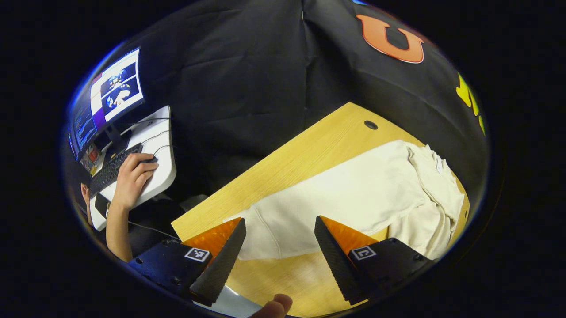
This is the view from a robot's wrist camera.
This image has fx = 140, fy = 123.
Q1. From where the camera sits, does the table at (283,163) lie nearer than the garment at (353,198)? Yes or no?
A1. no

